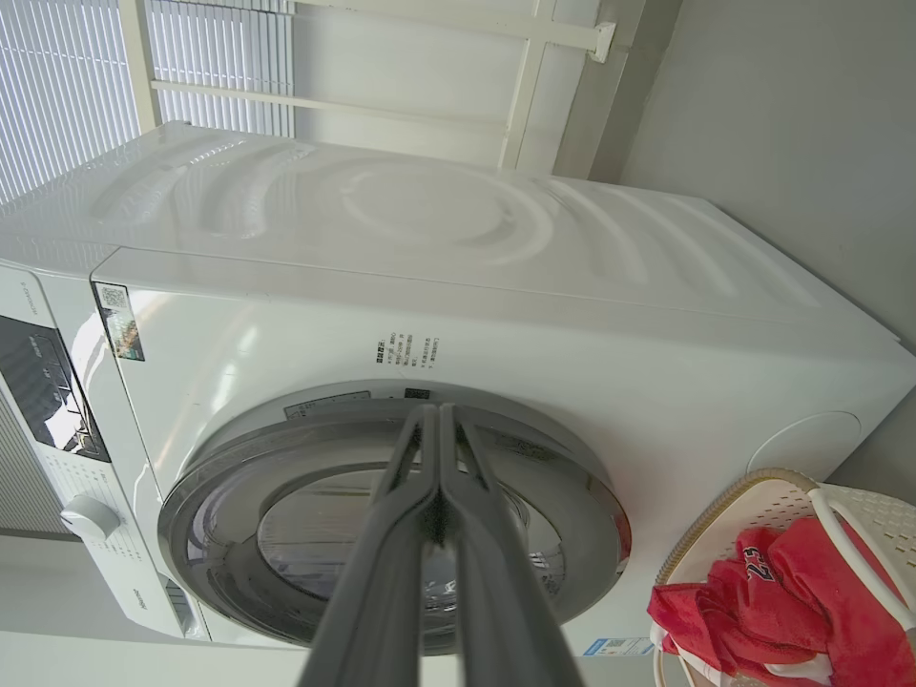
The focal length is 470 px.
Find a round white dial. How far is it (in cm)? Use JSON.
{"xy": [92, 521], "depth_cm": 49.9}
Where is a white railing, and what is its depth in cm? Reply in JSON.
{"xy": [536, 30], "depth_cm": 96.3}
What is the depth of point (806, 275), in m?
0.51
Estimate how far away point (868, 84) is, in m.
0.48
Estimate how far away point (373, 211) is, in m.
0.51
